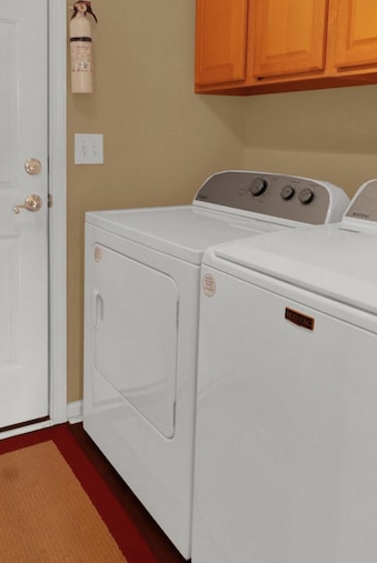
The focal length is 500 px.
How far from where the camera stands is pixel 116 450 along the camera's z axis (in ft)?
6.25

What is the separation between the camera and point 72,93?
6.15 feet

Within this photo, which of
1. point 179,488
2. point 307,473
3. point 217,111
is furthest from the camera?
point 217,111

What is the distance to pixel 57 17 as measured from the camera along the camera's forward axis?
1763mm

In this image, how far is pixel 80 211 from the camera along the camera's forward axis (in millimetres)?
2033

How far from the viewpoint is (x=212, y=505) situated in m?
1.41

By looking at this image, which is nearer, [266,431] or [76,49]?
[266,431]

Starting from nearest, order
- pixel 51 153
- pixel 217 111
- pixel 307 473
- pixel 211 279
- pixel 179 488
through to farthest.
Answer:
pixel 307 473 → pixel 211 279 → pixel 179 488 → pixel 51 153 → pixel 217 111

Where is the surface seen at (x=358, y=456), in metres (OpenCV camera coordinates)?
(0.29, 0.29, 0.96)

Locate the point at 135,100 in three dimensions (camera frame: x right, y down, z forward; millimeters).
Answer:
(-226, -771, 2033)

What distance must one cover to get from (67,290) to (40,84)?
0.83 m

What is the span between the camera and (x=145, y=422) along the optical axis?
168 cm

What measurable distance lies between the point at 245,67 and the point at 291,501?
145 cm

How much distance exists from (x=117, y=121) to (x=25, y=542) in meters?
1.50

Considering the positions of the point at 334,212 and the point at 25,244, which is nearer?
the point at 334,212

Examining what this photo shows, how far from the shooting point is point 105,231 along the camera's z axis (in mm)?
1809

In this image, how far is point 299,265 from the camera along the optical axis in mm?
1085

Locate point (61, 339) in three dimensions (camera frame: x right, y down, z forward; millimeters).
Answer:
(-528, 225, 2133)

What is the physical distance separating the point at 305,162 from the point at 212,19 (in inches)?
28.0

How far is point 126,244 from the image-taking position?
1.66 meters

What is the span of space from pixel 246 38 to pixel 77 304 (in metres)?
1.27

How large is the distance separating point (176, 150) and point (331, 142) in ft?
2.19

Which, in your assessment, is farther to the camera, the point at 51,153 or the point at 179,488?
the point at 51,153
